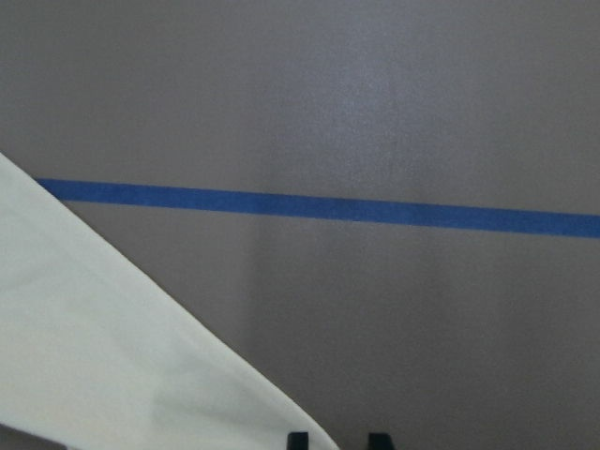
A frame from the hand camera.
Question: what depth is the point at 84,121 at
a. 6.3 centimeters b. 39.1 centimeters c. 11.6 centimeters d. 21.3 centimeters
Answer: d

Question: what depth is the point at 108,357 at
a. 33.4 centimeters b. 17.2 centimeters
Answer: b

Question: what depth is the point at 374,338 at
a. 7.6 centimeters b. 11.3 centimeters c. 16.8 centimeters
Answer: c

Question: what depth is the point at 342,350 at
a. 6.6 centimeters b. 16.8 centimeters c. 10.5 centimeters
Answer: b

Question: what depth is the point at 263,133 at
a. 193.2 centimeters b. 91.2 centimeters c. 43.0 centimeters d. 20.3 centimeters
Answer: d

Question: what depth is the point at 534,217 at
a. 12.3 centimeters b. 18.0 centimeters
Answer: b

